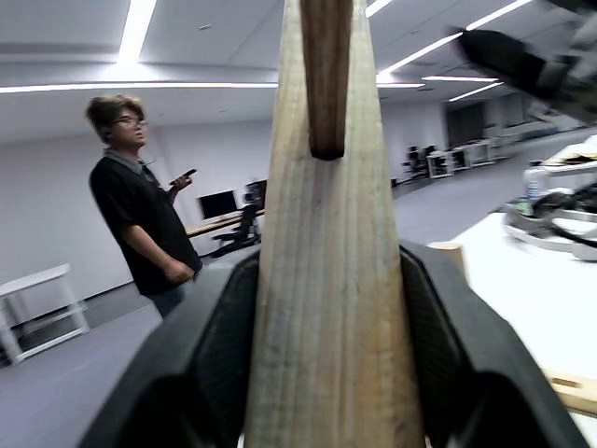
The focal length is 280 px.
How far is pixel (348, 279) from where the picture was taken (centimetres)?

Its depth is about 7.3 cm.

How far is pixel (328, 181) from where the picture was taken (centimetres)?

Its depth is about 8.3 cm.

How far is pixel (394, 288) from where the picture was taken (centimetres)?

Its depth is about 7.2 cm.

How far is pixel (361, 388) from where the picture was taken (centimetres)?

Its depth is about 6.5 cm.

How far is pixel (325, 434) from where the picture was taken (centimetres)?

Its depth is about 6.3 cm.

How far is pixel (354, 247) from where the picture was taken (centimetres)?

Its depth is about 7.5 cm.

